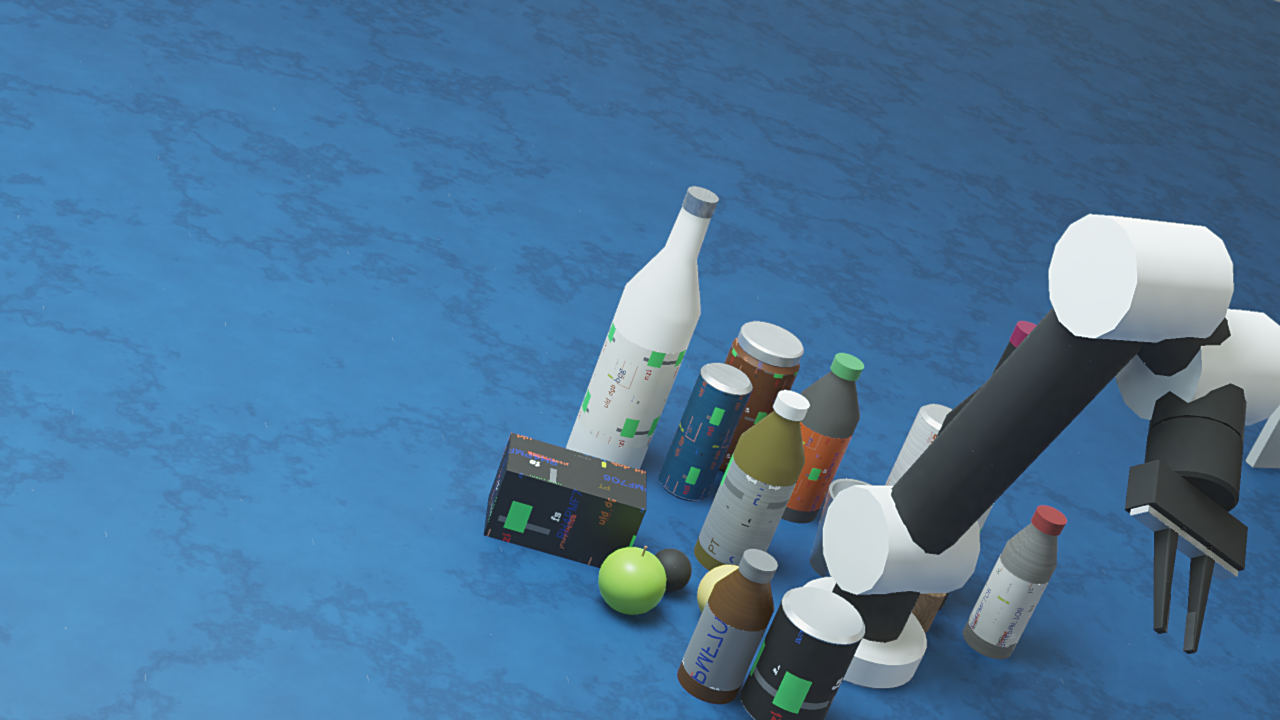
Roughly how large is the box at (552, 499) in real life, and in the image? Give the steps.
Physical span ≈ 13.7 cm
Opposite edges: (493, 482), (639, 525)
Span in the image = √((639 − 493)² + (525 − 482)²) = 152 px
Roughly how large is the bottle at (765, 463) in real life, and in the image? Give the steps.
Physical span ≈ 18.0 cm
Opposite edges: (722, 565), (796, 393)
Span in the image = √((796 − 722)² + (565 − 393)²) = 187 px
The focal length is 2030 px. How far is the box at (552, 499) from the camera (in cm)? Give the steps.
Depth = focal length × physical span / span in the image = 2030 × 13.7 / 152 = 183.0 cm
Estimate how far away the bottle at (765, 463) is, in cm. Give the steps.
Depth = focal length × physical span / span in the image = 2030 × 18.0 / 187 = 195.4 cm
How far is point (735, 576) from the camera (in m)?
1.69
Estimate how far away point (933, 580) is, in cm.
178.9
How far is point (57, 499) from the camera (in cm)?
166.4
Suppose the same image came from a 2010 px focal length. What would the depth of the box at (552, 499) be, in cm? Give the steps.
Depth = focal length × physical span / span in the image = 2010 × 13.7 / 152 = 181.2 cm
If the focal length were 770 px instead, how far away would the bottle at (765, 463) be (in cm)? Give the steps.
Depth = focal length × physical span / span in the image = 770 × 18.0 / 187 = 74.1 cm
